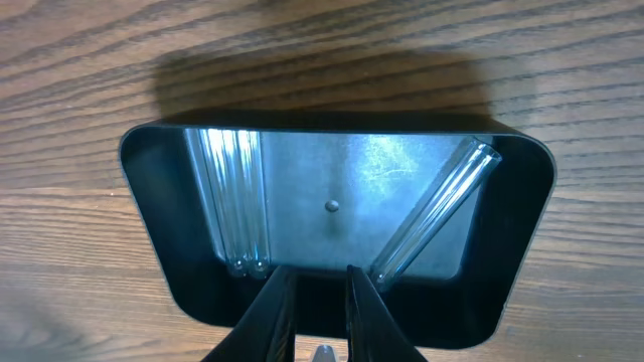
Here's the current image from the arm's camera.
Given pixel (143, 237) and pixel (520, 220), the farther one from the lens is pixel (143, 237).
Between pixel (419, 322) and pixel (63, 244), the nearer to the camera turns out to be pixel (419, 322).
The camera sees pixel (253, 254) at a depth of 22.2 cm.
